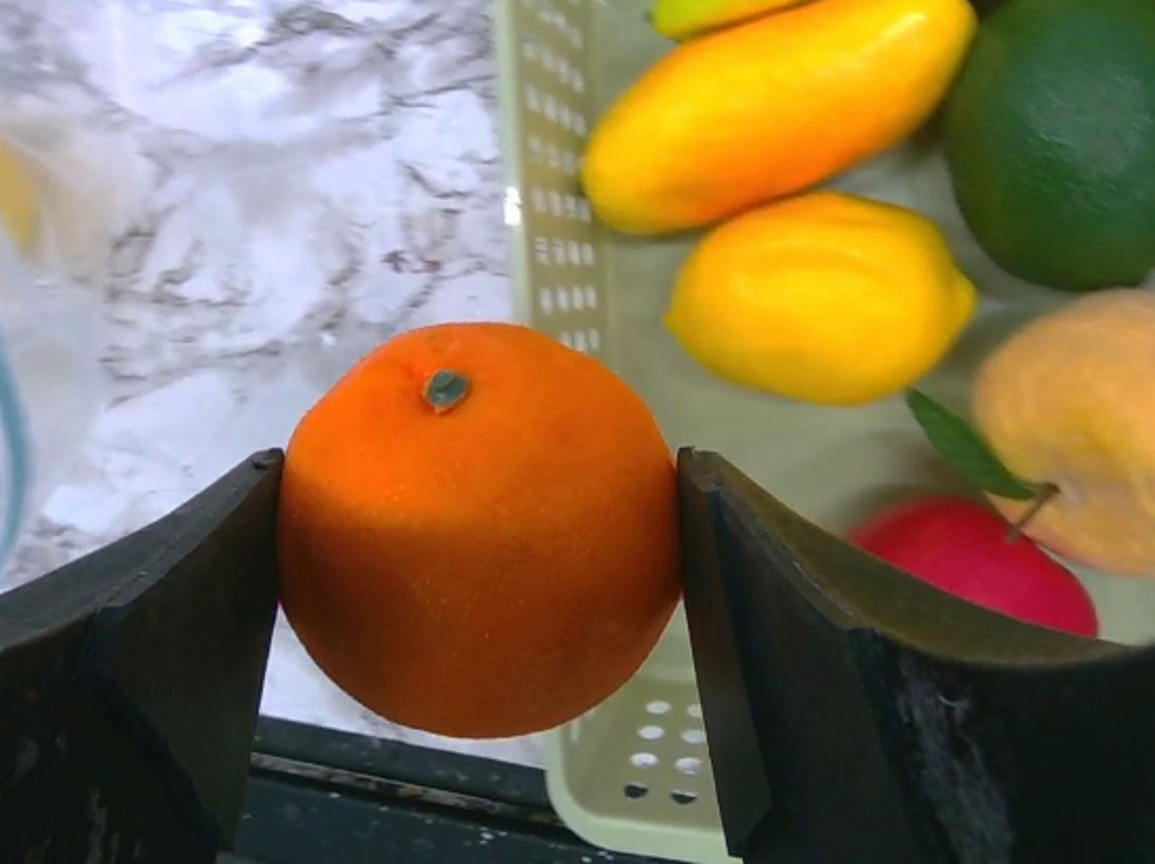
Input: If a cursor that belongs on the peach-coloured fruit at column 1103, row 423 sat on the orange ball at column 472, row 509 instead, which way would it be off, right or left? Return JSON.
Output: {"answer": "left"}
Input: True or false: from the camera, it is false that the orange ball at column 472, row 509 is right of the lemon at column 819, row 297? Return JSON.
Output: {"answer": "true"}
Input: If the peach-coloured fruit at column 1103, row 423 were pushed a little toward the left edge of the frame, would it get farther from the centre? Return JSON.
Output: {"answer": "no"}
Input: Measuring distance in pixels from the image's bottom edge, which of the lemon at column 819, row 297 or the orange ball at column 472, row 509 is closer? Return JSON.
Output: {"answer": "the orange ball"}
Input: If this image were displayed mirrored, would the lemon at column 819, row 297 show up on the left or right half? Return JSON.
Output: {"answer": "left"}
